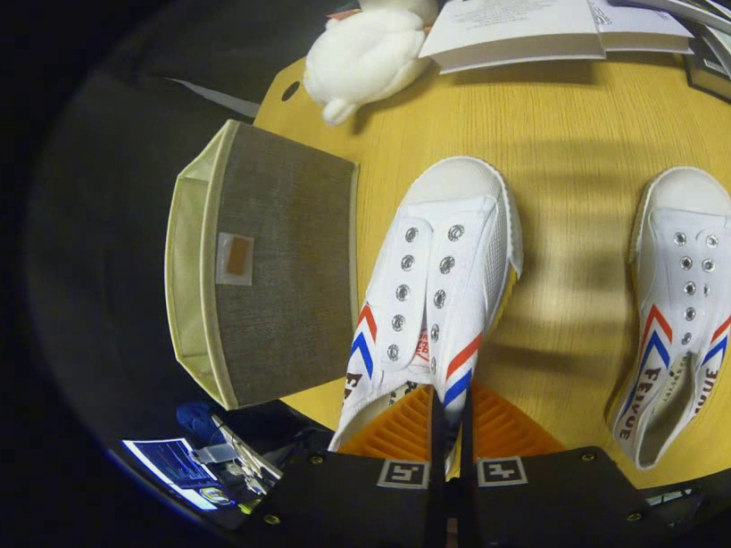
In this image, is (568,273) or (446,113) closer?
(568,273)

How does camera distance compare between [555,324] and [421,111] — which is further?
[421,111]

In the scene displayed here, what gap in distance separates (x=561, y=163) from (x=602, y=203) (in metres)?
0.051

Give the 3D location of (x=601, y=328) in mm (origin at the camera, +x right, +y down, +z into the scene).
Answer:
(168, 49, 160)

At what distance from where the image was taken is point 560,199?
18.0cm

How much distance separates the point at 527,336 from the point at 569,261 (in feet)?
0.250

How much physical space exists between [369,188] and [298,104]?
0.322 meters

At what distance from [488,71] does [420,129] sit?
107mm

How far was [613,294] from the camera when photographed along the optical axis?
0.154 meters

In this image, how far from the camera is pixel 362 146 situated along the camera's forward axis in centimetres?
32.8

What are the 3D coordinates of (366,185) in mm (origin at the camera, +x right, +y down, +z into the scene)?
(-3, -114, 319)

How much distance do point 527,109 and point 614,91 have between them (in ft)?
0.292

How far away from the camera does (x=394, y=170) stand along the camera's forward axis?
29.2cm

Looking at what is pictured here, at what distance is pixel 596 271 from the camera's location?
16.3 centimetres

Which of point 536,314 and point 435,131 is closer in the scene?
point 536,314

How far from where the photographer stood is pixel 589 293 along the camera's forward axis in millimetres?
167

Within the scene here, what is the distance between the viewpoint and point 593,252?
16.4 centimetres

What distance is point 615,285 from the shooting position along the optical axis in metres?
0.153

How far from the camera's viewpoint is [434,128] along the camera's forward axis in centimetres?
26.0

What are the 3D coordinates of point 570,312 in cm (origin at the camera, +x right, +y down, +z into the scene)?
(14.9, 3.5, 17.6)

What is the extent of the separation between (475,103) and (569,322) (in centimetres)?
25.2
